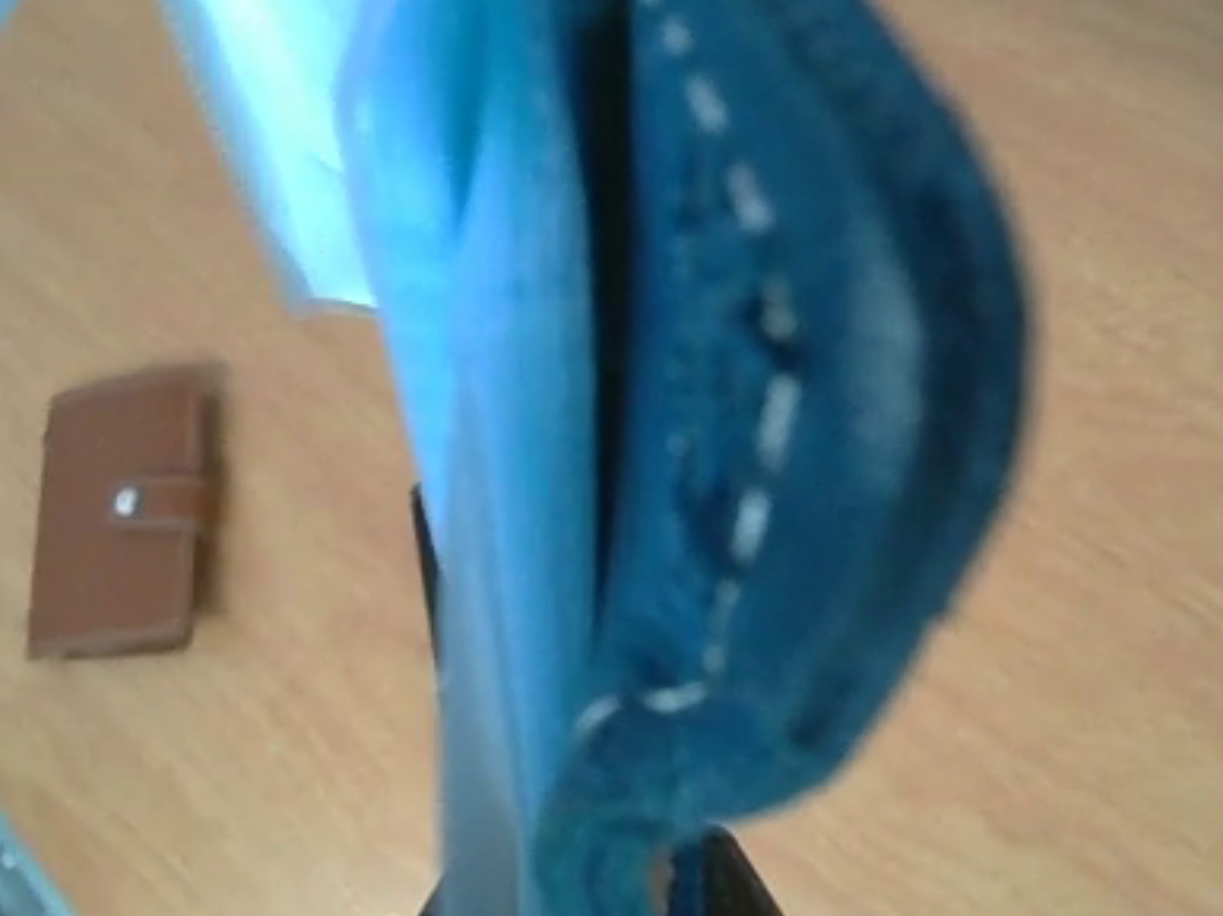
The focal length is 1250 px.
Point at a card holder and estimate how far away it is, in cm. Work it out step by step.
Position in the image: (131, 464)
Opposite edges: (123, 375), (123, 654)
Size in the image = 654 - 375 = 279 px
True size ~ 10.9 cm
Depth = focal length * true size / size in the image = 1250 * 10.9 / 279 = 48.8 cm
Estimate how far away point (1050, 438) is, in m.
0.375
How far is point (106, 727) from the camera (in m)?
0.465
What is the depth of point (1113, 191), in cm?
38.9
